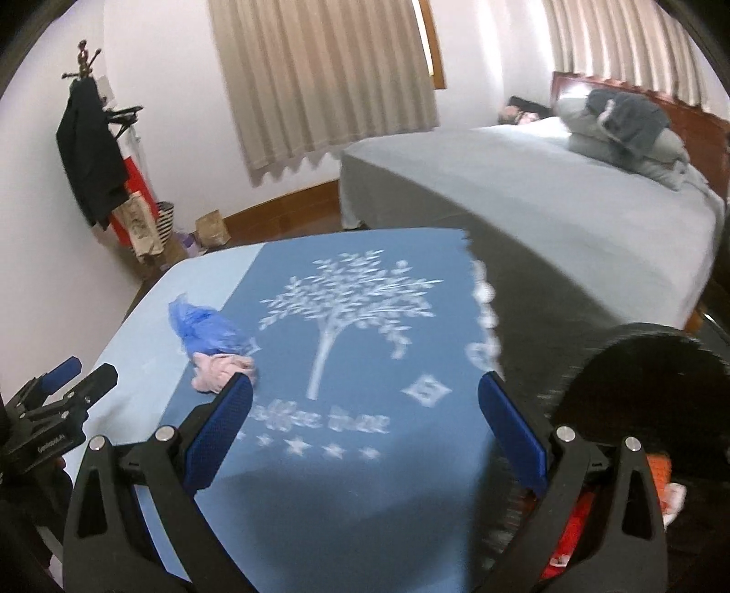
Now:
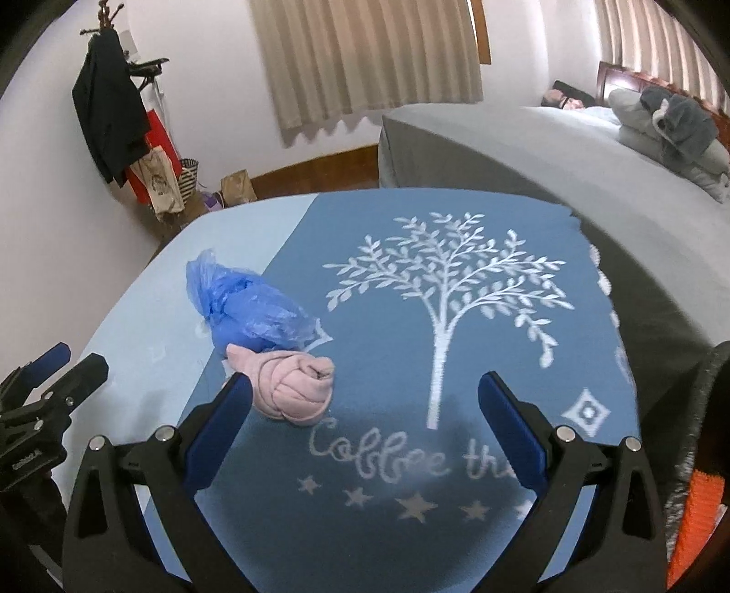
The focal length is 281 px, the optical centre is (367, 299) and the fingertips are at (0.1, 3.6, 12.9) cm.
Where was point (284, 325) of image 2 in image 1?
[228, 340]
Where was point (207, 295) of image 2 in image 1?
[183, 324]
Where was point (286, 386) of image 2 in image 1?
[225, 373]
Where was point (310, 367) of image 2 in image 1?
[239, 362]
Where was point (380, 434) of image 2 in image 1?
[281, 402]
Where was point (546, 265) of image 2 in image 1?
[421, 285]
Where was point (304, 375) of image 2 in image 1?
[235, 366]
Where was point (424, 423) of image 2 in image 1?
[307, 395]
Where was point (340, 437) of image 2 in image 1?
[257, 405]
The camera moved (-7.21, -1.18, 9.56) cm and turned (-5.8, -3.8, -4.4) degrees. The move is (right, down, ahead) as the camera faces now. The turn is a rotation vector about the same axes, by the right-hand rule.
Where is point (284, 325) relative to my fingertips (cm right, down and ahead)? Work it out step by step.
In image 1: (228, 340)
Lens distortion: too large to triangulate
Depth: about 17.3 cm
Right of the camera = (x - centre x) * depth / focal length = (284 - 367) * 17.3 / 281 = -5.1 cm
Down from the camera = (y - centre y) * depth / focal length = (325 - 299) * 17.3 / 281 = 1.6 cm
From the fingertips = (right, down, depth) - fingertips = (-5.1, 1.6, 17.3) - (0.1, 3.6, 12.9) = (-5.2, -2.0, 4.4) cm
If I closed now, would that point be between the fingertips? no
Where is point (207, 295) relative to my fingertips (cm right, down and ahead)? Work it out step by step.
In image 1: (183, 324)
Lens distortion: too large to triangulate
Depth: about 18.2 cm
Right of the camera: about -11.7 cm
Down from the camera: about -0.3 cm
From the fingertips = (right, down, depth) - fingertips = (-11.7, -0.3, 18.2) - (0.1, 3.6, 12.9) = (-11.8, -3.9, 5.3) cm
If I closed now, would that point be between the fingertips? no
